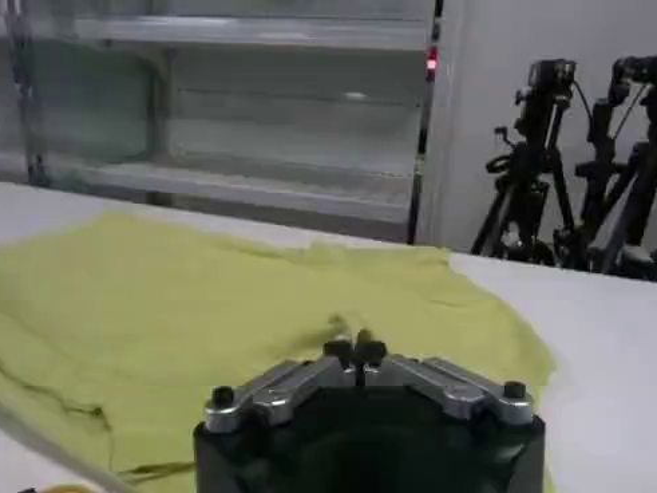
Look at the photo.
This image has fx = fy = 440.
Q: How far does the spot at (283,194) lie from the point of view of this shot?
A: Around 1.060 meters.
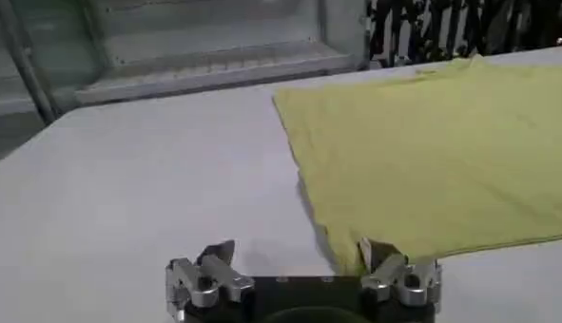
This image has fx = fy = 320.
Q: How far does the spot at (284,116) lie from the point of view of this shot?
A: Around 0.465 meters.
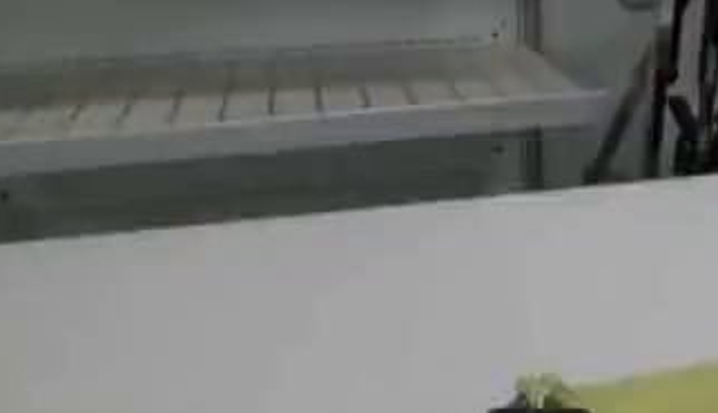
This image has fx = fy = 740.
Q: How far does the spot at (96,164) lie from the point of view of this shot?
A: Around 0.884 meters.
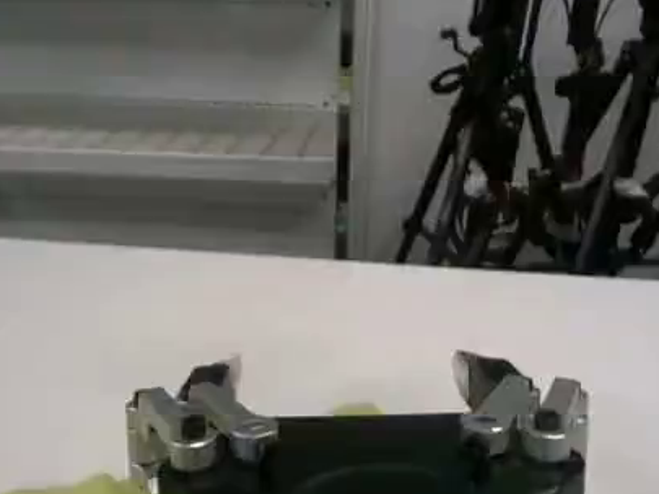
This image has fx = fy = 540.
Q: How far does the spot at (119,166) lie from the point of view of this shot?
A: Around 0.855 meters.
